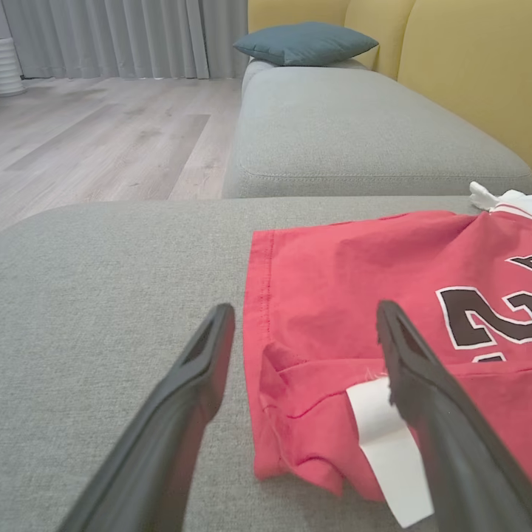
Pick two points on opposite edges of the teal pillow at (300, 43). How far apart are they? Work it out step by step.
Actual span ~ 64.6 cm
Opposite edges: (234, 43), (377, 43)
Span in the image = 377 - 234 = 143 px
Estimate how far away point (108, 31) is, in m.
2.989
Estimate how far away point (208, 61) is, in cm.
320.9
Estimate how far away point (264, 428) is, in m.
0.172
